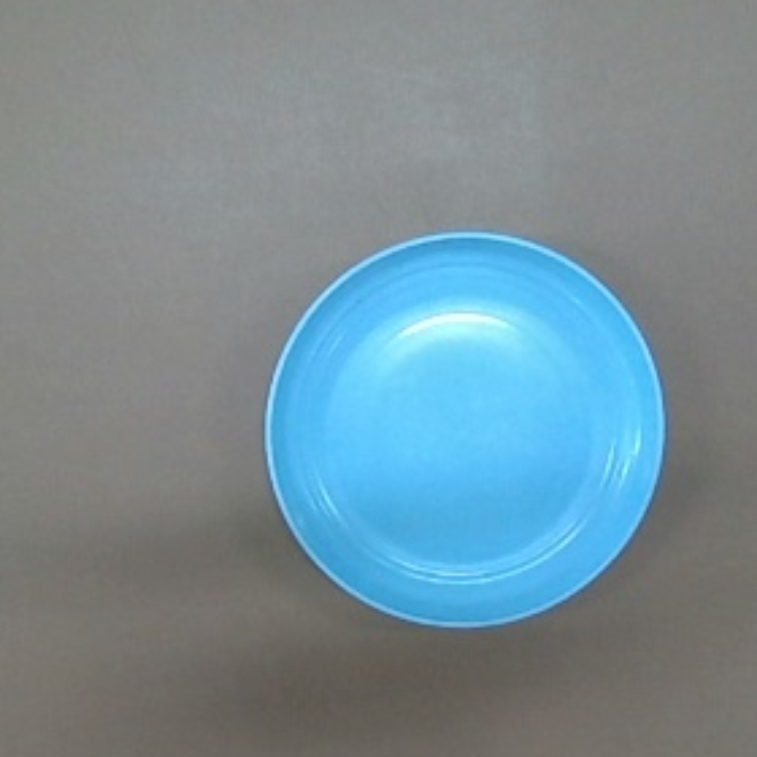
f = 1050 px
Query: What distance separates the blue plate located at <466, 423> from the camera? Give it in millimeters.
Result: 536 mm.
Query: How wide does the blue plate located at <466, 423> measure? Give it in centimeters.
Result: 19.6 cm.
